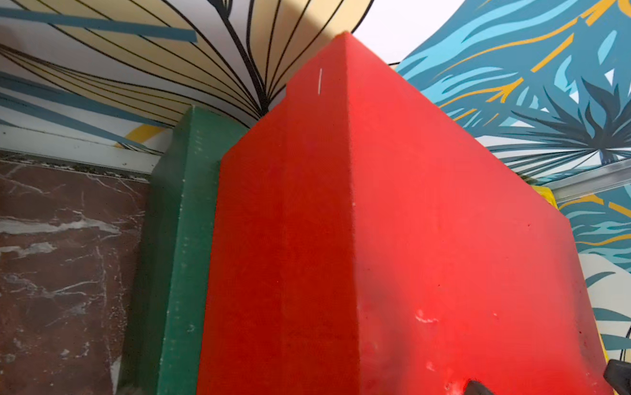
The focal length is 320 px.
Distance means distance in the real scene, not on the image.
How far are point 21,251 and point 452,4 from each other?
0.352 metres

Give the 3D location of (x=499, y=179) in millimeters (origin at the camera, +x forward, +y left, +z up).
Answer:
(224, -124, 11)

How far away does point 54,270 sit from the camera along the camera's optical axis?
0.783ft

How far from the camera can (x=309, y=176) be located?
134 mm

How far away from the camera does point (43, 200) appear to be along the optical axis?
247 millimetres

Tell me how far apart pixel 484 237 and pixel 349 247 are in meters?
0.112

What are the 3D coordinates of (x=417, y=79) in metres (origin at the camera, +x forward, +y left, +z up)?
(0.299, -0.091, 0.099)

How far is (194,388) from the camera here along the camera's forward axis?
0.173m

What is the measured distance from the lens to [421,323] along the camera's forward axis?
0.118m

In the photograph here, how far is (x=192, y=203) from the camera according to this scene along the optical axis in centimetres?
20.6

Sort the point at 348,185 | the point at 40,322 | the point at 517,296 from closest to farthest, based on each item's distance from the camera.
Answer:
the point at 348,185
the point at 517,296
the point at 40,322

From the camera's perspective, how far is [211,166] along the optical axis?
0.733 feet

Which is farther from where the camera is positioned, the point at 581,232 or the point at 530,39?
the point at 581,232

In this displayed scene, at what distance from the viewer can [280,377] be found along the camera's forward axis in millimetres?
123

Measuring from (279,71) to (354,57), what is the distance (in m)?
0.138

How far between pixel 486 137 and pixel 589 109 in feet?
0.363

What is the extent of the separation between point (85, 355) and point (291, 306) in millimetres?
214

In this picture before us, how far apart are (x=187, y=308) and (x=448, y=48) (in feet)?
0.869

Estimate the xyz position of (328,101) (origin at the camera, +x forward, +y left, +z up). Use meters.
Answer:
(0.134, -0.005, 0.036)

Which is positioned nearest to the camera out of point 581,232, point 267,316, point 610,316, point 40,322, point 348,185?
point 348,185

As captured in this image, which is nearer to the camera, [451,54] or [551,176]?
[451,54]

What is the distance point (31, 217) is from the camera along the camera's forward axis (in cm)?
23.9
